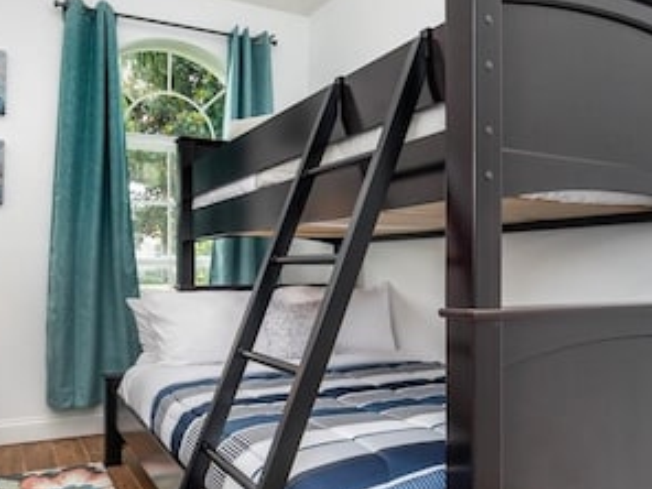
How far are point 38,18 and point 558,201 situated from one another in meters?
3.00

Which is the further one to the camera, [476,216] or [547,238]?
[547,238]

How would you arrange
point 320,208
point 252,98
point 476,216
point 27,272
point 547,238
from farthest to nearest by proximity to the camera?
point 252,98
point 27,272
point 547,238
point 320,208
point 476,216

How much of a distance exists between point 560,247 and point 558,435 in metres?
1.16

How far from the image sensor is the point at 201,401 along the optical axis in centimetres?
189

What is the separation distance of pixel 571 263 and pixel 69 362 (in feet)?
8.42

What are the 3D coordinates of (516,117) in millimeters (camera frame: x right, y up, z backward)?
(393, 262, -1333)

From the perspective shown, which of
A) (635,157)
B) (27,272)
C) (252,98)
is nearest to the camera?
(635,157)

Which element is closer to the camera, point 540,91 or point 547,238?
point 540,91

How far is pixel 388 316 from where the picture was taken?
9.90ft

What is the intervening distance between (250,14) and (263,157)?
198 cm

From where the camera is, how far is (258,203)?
242cm

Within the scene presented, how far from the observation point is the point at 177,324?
2.64 meters

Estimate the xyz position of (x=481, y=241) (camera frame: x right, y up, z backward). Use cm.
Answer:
(30, 0, -122)

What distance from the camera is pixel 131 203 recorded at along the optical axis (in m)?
3.40

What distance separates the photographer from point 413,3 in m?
3.32

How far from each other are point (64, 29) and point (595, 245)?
2946 millimetres

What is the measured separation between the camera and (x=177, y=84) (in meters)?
3.84

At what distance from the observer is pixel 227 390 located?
1.50 metres

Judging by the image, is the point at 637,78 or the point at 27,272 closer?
the point at 637,78

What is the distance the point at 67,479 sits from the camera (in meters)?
2.47

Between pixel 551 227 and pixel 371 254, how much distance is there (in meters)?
1.35

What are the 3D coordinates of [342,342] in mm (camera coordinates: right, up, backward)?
(67, -495, -2882)
